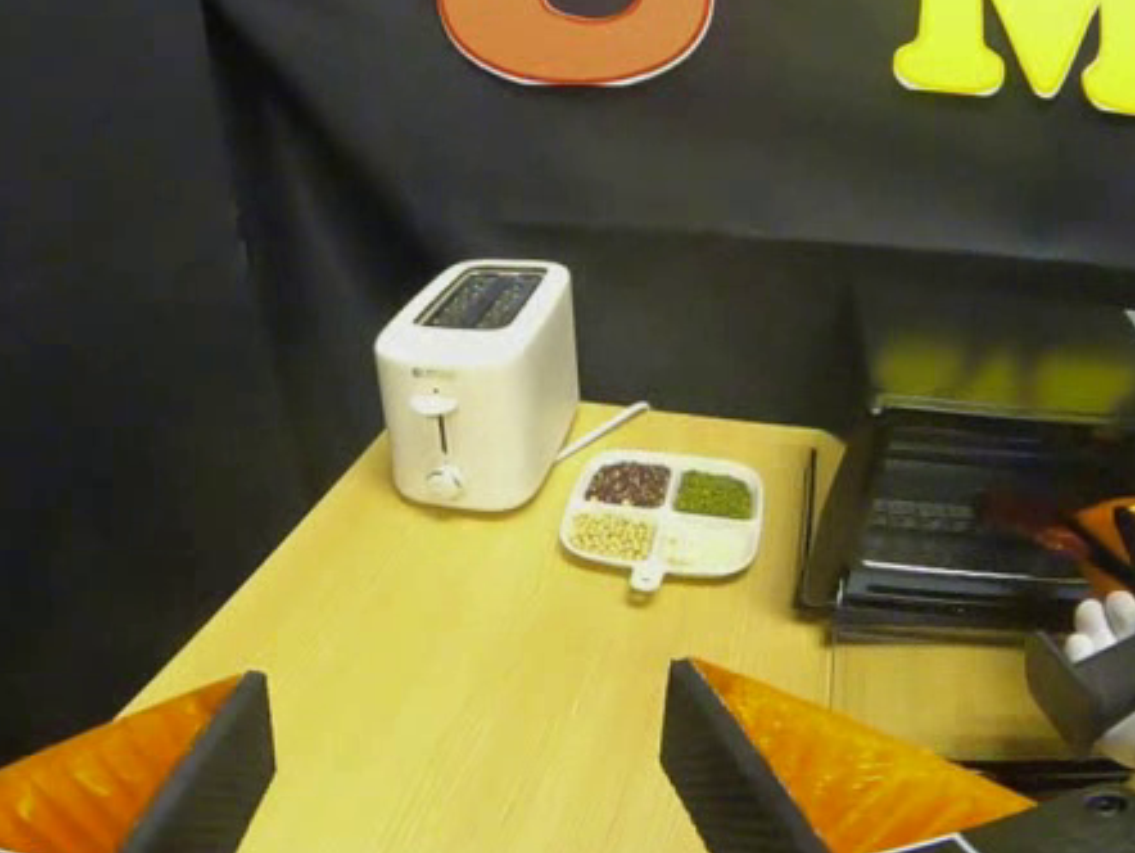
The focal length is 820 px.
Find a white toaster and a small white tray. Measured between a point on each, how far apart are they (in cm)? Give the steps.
White toaster: at (476, 345), depth ≈ 57.0 cm
Small white tray: at (625, 533), depth ≈ 56.0 cm
Difference in the image plane ≈ 18.4 cm
Depth difference = 57.0 - 56.0 = 1.0 cm
Distance = √(difference in the image plane² + depth difference²) = √(18.4² + 1.0²) = 18.4 cm
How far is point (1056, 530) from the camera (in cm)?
43.5
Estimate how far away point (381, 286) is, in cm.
86.1
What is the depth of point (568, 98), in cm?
71.9
